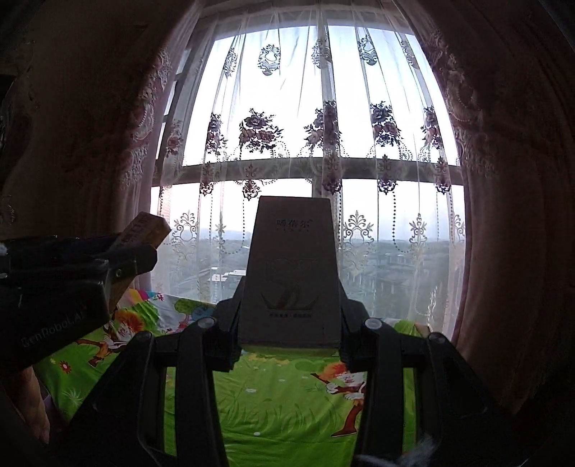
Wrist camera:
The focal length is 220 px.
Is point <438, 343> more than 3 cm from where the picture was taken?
Yes
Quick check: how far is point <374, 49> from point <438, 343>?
~109.6 cm
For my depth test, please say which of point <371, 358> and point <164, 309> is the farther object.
Point <164, 309>
